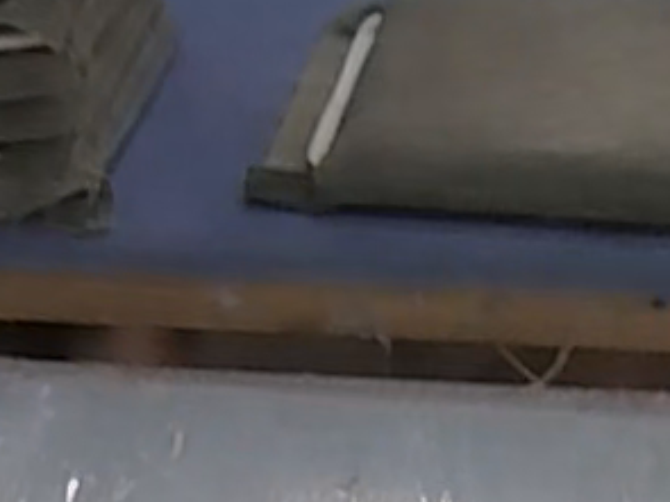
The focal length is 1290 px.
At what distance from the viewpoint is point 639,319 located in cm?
119.0

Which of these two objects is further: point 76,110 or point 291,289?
point 291,289

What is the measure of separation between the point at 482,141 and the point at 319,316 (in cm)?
22.4

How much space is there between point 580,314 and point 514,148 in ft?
0.550

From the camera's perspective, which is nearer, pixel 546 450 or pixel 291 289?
pixel 546 450

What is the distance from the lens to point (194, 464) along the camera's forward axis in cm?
109.3

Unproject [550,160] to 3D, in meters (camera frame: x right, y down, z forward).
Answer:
(0.188, -0.079, 1.158)

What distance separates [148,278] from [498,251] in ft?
1.095

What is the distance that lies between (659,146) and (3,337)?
140.3cm

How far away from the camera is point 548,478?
1.070 m

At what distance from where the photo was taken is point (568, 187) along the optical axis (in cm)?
116.3

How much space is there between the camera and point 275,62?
146.3 cm

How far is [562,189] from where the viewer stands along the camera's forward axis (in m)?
1.164

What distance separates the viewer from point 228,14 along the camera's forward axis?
1567mm

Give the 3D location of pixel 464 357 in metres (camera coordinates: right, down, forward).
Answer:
(0.205, 0.171, 2.070)

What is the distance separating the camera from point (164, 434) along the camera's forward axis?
112.5 cm

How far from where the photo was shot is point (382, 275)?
3.981ft

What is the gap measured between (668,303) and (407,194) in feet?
0.826

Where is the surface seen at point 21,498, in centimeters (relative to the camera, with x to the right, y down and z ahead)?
(-26.0, 20.6, 104.4)

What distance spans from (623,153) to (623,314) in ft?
0.496
